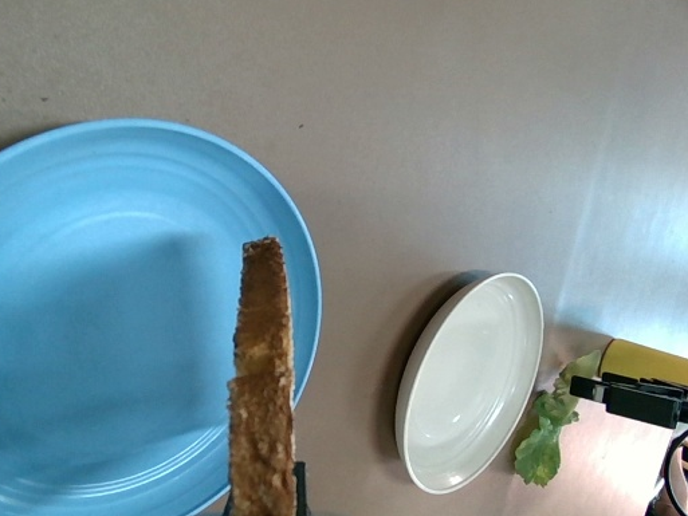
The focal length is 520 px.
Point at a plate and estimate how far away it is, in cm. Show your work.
Location: (467, 383)
Edge pixels: (421, 487), (515, 273)
Apparent size = √((515 − 421)² + (487 − 273)²) = 234 px
True size ≈ 19.9 cm
Distance = focal length × true size ÷ apparent size = 520 × 19.9 ÷ 234 = 44.2 cm
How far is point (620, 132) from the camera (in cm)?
56.0
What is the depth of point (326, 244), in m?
0.324
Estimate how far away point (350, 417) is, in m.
0.385
